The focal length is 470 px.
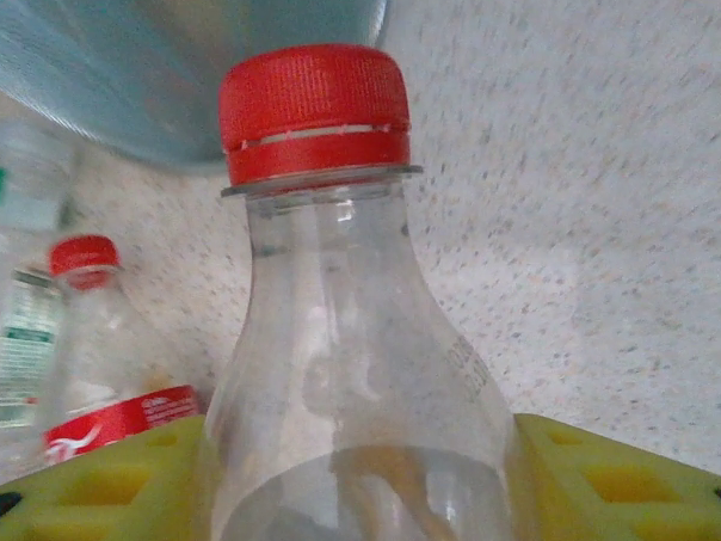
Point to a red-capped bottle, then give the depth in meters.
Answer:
(331, 336), 0.065 meters

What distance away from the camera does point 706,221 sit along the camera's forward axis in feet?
0.742

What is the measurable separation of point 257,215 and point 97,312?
0.601ft

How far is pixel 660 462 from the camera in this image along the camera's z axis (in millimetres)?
71

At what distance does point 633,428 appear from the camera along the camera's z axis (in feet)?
0.700

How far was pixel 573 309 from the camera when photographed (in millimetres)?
226

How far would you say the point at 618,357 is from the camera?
0.720 feet

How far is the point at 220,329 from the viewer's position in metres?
0.244

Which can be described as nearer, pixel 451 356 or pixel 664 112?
pixel 451 356

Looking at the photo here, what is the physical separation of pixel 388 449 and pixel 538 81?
0.243 m

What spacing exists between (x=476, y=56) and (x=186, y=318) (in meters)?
0.212

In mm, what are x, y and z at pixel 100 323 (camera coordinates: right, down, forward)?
(-121, 25, 216)

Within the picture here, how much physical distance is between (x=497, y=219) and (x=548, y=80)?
8.2cm

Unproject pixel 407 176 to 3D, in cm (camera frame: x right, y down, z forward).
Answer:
(0.7, -1.5, 7.2)

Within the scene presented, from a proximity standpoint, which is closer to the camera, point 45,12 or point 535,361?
point 45,12

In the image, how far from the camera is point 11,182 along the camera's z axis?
0.225m

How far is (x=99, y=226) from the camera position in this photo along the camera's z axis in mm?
262

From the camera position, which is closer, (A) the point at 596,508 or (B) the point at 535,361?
(A) the point at 596,508
